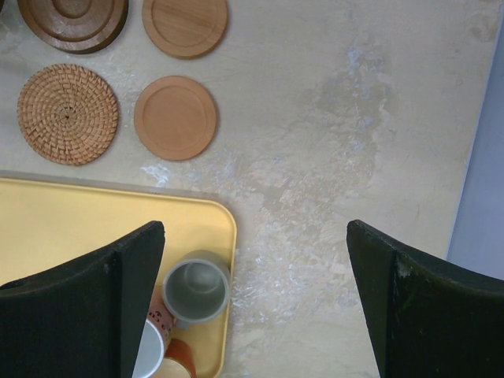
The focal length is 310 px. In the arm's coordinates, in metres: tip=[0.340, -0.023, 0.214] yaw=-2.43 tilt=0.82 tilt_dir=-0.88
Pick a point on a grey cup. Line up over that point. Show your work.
Grey cup: pixel (197, 285)
Where the gripper would land: (252, 194)
Offset right in the image: about -0.063 m
Offset up in the image: about -0.103 m
Image right, in the arm's axes = (cos(yaw), sin(yaw)) = (cos(-2.43), sin(-2.43)) = (-0.757, -0.653)
Image up, in the arm's axes = (-sin(yaw), cos(yaw)) = (0.653, -0.757)
Move = offset right * image right + offset up * image up = -0.063 * (-0.757, -0.653) + (-0.103) * (0.653, -0.757) = (-0.020, 0.119) m
New position = tip + move = (0.340, -0.023) + (-0.020, 0.119) = (0.320, 0.096) m
Length of the move = sqrt((-0.020)^2 + 0.119^2) = 0.121 m
Lined up before moving (within 0.02 m)? 0.121 >= 0.02, so no
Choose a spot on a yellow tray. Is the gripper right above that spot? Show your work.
Yellow tray: pixel (53, 224)
Where the gripper would land: (252, 194)
Offset right in the image: about -0.226 m
Offset up in the image: about -0.032 m
Image right, in the arm's axes = (cos(yaw), sin(yaw)) = (cos(-2.43), sin(-2.43)) = (-0.757, -0.653)
Image up, in the arm's axes = (-sin(yaw), cos(yaw)) = (0.653, -0.757)
Move = offset right * image right + offset up * image up = -0.226 * (-0.757, -0.653) + (-0.032) * (0.653, -0.757) = (0.150, 0.172) m
New position = tip + move = (0.340, -0.023) + (0.150, 0.172) = (0.490, 0.149) m
Length of the move = sqrt(0.150^2 + 0.172^2) = 0.228 m
Lined up (within 0.02 m)? 0.228 >= 0.02, so no
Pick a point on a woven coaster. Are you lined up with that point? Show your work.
Woven coaster: pixel (67, 105)
Where the gripper would land: (252, 194)
Offset right in the image: about -0.200 m
Offset up in the image: about 0.097 m
Image right, in the arm's axes = (cos(yaw), sin(yaw)) = (cos(-2.43), sin(-2.43)) = (-0.757, -0.653)
Image up, in the arm's axes = (-sin(yaw), cos(yaw)) = (0.653, -0.757)
Move = offset right * image right + offset up * image up = -0.200 * (-0.757, -0.653) + 0.097 * (0.653, -0.757) = (0.215, 0.057) m
New position = tip + move = (0.340, -0.023) + (0.215, 0.057) = (0.555, 0.034) m
Length of the move = sqrt(0.215^2 + 0.057^2) = 0.222 m
Lined up (within 0.02 m)? 0.222 >= 0.02, so no
